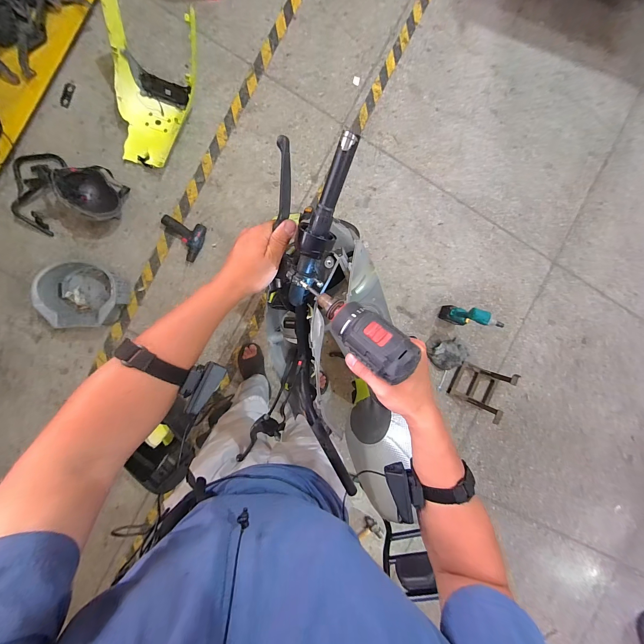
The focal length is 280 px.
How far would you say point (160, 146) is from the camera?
1.300m

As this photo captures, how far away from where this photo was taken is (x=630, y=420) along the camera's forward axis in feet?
5.707

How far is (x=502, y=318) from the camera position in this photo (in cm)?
164.3

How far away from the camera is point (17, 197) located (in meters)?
1.233

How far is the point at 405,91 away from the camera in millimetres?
1469

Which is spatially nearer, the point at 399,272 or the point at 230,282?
the point at 230,282

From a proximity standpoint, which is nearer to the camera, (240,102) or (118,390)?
(118,390)

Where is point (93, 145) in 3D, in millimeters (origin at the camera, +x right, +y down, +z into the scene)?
(-1052, -813, 1286)

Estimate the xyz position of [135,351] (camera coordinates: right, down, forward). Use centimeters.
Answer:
(-21.2, 3.4, 31.7)

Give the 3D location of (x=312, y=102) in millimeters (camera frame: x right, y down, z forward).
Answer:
(-45, -1084, 1380)

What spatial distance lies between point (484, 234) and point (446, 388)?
899 millimetres

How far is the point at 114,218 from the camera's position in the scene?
1304 millimetres

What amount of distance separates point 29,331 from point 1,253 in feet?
1.195

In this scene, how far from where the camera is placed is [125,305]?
52.58 inches

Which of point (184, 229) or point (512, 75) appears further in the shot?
point (512, 75)

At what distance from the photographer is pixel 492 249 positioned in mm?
1589

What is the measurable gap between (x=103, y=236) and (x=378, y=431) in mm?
1490

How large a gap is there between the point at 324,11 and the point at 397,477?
2.024 metres

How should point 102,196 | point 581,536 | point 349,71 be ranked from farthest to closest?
point 581,536 → point 349,71 → point 102,196

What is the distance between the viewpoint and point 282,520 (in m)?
0.364

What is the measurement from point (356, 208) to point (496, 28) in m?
1.188

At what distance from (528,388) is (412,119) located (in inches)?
65.66

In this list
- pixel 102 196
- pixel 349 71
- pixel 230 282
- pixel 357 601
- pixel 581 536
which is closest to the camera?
pixel 357 601
